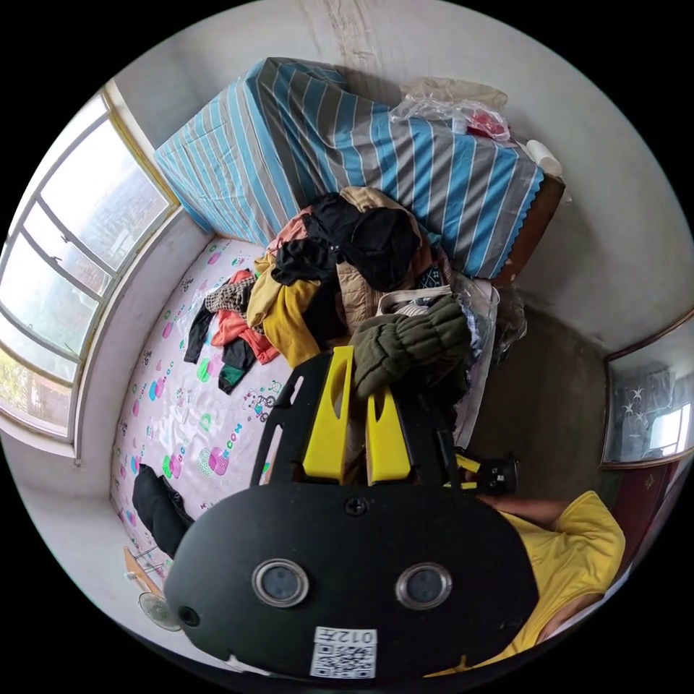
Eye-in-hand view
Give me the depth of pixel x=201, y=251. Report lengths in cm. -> approximately 147.4cm
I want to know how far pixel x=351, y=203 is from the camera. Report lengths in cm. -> approximately 69.6cm
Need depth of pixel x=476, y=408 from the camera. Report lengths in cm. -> approximately 69.5cm
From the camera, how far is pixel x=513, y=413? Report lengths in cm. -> approximately 122.9cm
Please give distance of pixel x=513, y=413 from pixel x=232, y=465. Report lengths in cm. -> approximately 189.3cm
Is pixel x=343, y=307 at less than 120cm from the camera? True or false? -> true
